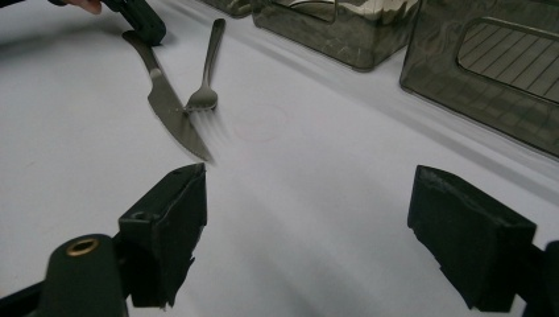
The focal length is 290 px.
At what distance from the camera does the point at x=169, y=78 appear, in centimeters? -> 25.5 centimeters
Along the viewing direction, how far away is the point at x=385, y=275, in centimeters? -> 12.8 centimeters
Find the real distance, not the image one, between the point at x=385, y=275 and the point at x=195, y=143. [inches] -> 5.5 inches
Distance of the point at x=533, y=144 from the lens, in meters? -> 0.166 meters
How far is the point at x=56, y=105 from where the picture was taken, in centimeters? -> 24.7 centimeters
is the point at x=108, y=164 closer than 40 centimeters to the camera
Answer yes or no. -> yes
